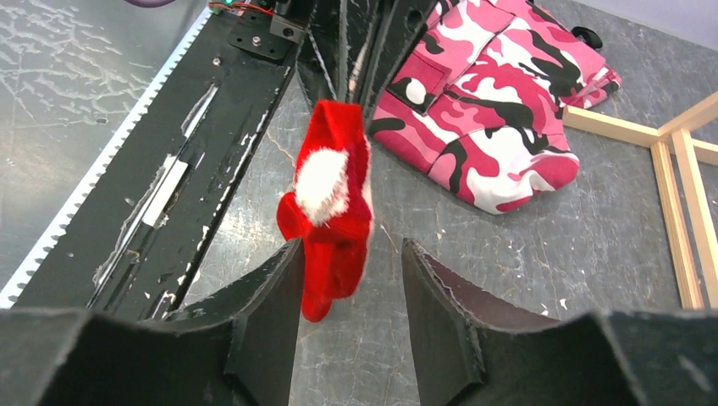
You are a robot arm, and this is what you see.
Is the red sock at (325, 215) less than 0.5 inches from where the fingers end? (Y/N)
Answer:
N
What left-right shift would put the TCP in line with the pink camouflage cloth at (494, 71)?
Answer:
16.4 centimeters to the right
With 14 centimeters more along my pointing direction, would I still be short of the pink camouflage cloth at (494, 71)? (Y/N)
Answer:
Y
